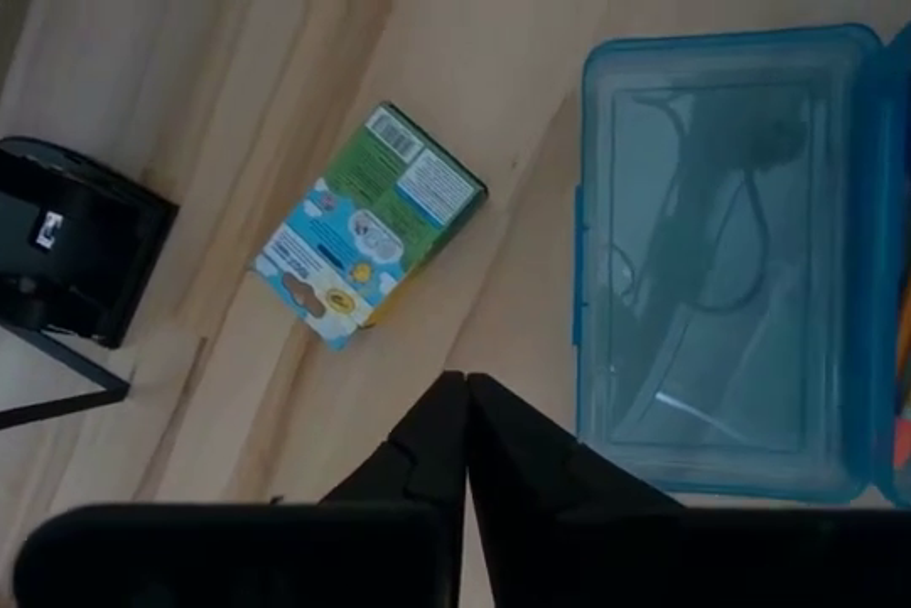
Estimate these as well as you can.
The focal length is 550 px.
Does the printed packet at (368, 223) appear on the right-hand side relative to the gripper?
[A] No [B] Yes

[A]

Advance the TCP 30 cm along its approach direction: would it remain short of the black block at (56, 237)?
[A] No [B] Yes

[A]

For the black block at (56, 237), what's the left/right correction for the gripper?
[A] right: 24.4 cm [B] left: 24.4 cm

[B]

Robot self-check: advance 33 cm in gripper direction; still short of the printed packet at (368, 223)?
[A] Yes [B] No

[B]

